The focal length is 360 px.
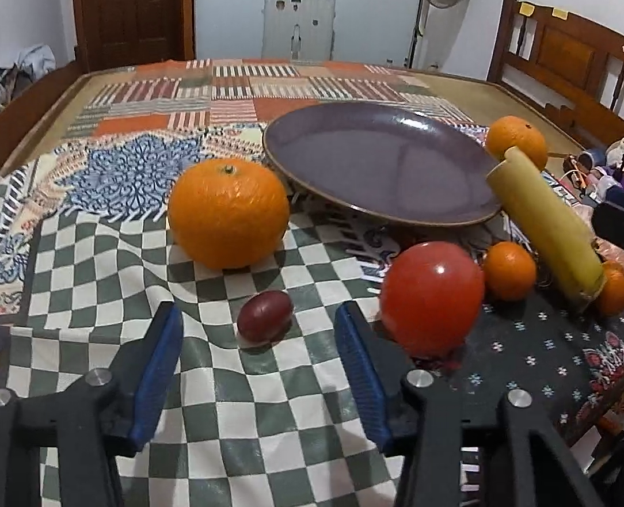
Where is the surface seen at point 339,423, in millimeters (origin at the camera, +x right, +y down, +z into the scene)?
(13, 67, 129)

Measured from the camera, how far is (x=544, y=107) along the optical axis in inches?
48.87

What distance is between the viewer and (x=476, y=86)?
1401mm

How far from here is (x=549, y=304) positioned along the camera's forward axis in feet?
0.609

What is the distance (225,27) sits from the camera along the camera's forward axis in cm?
172.9

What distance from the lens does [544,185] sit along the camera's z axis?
18.3 cm

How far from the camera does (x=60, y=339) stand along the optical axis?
0.414 ft

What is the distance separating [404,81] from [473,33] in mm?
909

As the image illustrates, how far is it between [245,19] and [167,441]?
2186 mm

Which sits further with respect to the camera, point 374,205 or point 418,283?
point 374,205

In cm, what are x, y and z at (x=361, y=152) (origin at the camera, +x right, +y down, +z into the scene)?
(4.2, -8.2, 28.2)

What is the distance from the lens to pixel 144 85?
2.975 ft

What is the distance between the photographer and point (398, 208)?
0.224 meters

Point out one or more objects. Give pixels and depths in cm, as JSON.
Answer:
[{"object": "big orange", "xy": [227, 220], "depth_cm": 15.7}, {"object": "purple plate", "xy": [380, 159], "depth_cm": 27.9}, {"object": "small dark red fruit", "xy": [265, 324], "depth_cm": 14.8}, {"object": "bed", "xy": [259, 91], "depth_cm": 92.0}, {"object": "red tomato", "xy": [430, 302], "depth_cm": 13.4}]

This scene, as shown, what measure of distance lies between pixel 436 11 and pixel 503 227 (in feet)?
7.070

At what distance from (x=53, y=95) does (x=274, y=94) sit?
0.669 meters

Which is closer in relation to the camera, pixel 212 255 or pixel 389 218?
pixel 212 255

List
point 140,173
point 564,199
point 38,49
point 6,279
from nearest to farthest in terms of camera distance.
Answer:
1. point 6,279
2. point 140,173
3. point 564,199
4. point 38,49
